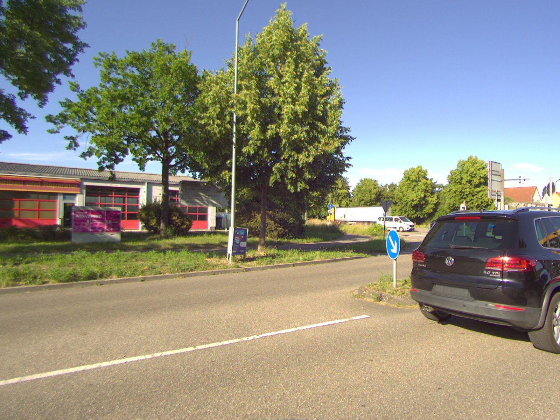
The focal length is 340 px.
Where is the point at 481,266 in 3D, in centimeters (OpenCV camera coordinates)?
(239, 64, 396)

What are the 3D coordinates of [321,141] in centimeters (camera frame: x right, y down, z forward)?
(153, -237, 1248)

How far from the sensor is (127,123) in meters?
17.1

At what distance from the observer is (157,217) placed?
20.1 meters

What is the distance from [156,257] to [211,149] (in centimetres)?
413

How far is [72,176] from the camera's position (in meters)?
27.3

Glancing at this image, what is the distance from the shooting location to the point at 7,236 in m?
16.6

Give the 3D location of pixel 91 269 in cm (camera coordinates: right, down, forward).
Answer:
(-490, 148, 920)

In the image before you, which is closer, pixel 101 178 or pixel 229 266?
pixel 229 266

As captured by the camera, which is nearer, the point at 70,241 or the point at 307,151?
the point at 307,151

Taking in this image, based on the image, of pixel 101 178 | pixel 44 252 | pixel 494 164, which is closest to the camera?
pixel 44 252

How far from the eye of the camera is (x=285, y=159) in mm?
12677

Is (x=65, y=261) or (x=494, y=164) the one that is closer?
(x=65, y=261)

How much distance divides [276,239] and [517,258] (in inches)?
673

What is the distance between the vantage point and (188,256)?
1136 centimetres

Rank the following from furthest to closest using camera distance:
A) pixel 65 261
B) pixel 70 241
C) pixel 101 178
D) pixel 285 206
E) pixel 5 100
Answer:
pixel 101 178 > pixel 285 206 > pixel 70 241 > pixel 65 261 > pixel 5 100

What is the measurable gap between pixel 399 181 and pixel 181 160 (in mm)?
58853

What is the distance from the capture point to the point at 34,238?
1686 cm

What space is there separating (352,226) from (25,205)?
101 ft

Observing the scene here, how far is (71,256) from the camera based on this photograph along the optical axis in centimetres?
1033

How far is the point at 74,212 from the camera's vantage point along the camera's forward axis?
643 inches

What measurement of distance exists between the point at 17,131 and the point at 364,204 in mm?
64096

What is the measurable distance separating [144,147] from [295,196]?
11000 millimetres
